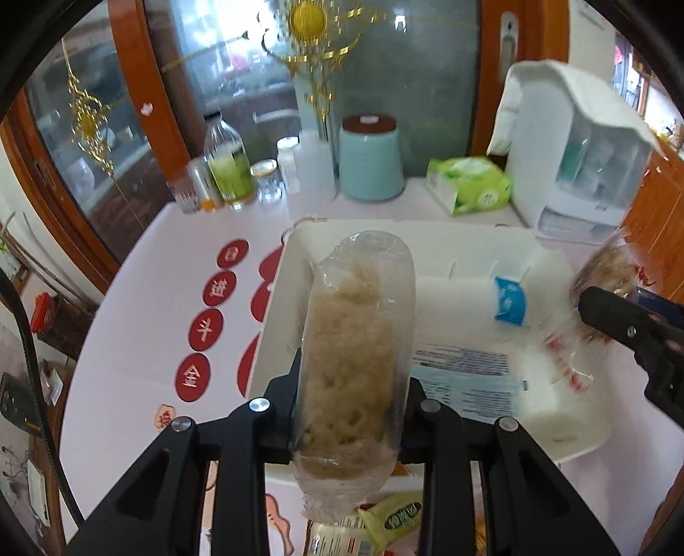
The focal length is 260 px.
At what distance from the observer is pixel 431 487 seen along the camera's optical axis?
0.045 metres

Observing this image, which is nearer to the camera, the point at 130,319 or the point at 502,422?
the point at 502,422

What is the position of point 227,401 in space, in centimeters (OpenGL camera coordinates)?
(-12.5, -12.4, -25.3)

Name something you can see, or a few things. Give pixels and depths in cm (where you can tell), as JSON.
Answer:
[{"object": "green tissue box", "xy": [470, 184], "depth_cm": 35.4}, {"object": "teal canister", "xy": [370, 163], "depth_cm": 37.3}, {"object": "white appliance", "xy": [573, 163]}, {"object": "tablecloth", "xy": [171, 274], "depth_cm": 38.2}, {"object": "white tray", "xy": [291, 274], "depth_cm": 26.3}]

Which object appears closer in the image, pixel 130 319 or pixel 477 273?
pixel 477 273

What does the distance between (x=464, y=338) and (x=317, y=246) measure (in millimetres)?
197

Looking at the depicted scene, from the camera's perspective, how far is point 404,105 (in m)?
0.392

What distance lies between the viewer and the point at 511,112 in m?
0.294

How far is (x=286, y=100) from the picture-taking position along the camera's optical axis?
0.388 metres

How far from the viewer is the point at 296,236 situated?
0.274m

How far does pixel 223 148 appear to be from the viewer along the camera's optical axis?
0.381 m

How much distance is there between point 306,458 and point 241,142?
1.590ft

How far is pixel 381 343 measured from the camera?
0.078m

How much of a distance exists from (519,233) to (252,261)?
0.363 meters

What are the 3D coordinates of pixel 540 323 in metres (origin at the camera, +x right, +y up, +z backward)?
(0.250, -0.042, -0.257)

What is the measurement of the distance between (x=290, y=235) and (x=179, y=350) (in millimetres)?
214

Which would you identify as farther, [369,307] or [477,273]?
[477,273]

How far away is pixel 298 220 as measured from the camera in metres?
0.423
